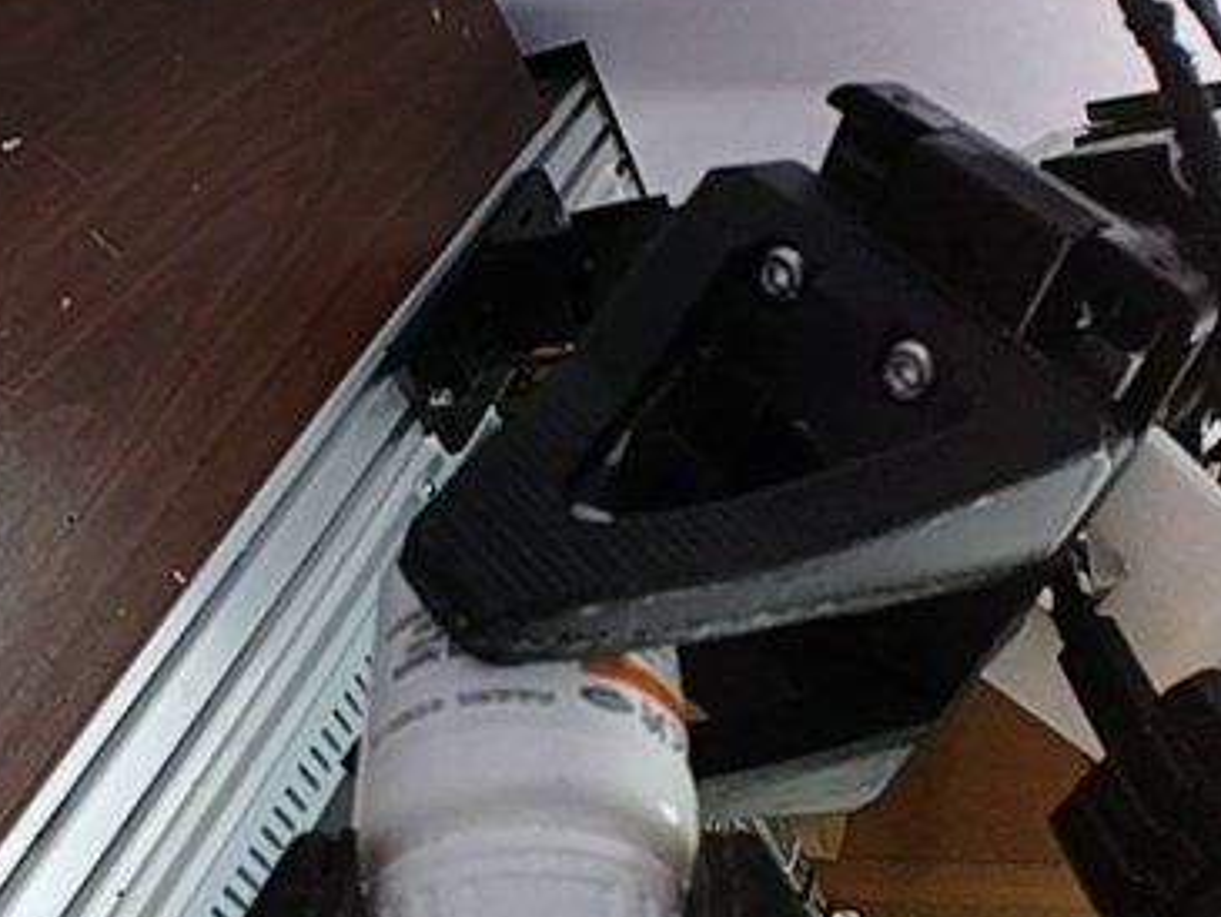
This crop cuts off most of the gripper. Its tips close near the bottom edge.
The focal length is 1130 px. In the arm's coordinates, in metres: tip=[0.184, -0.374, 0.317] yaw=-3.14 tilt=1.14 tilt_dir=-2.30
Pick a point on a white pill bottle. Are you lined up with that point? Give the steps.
White pill bottle: pixel (530, 794)
Where the gripper would land if lowered straight down: (523, 892)
Offset right in the image: about -0.007 m
Offset up in the image: about 0.010 m
Image right, in the arm's axes = (cos(yaw), sin(yaw)) = (cos(-3.14), sin(-3.14)) = (-1.000, -0.002)
Image up, in the arm's axes = (-sin(yaw), cos(yaw)) = (0.002, -1.000)
Move = offset right * image right + offset up * image up = -0.007 * (-1.000, -0.002) + 0.010 * (0.002, -1.000) = (0.007, -0.010) m
New position = tip + move = (0.184, -0.374) + (0.007, -0.010) = (0.191, -0.384) m
Length of the move = sqrt(0.007^2 + (-0.010)^2) = 0.012 m
Lined up (within 0.02 m)? 0.012 < 0.02, so yes
